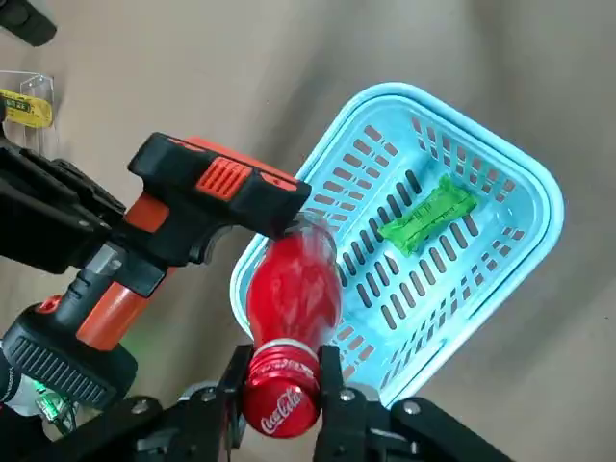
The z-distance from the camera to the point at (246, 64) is 64.8 cm.
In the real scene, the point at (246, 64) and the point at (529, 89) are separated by 44.2 cm, point to point.
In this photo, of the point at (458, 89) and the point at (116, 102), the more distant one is the point at (116, 102).
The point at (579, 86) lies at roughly 44.9 cm from the camera.
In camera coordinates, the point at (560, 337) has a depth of 45.6 cm.
